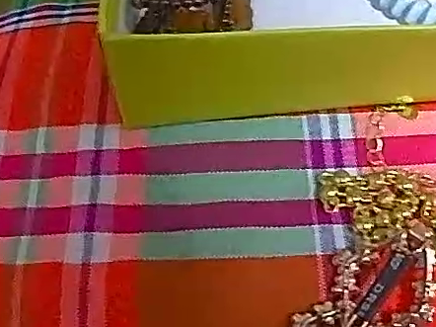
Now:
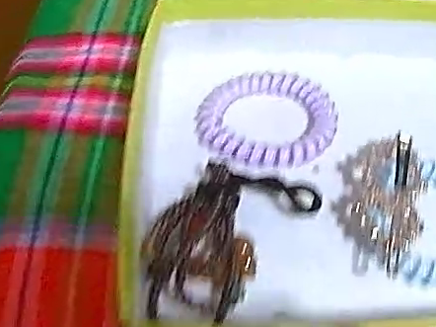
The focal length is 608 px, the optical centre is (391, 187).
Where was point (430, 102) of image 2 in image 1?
out of view
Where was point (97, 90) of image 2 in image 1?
out of view
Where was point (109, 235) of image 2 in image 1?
[97, 11]
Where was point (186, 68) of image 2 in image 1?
out of view
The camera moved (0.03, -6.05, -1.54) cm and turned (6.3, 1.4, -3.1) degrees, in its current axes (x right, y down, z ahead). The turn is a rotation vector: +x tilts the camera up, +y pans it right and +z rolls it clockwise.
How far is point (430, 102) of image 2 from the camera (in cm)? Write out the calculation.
Same point in image 1: out of view, so can't triangulate
Estimated depth ~ 26.7 cm
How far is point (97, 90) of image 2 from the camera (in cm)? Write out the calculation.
Same point in image 1: out of view, so can't triangulate
Estimated depth ~ 23.7 cm
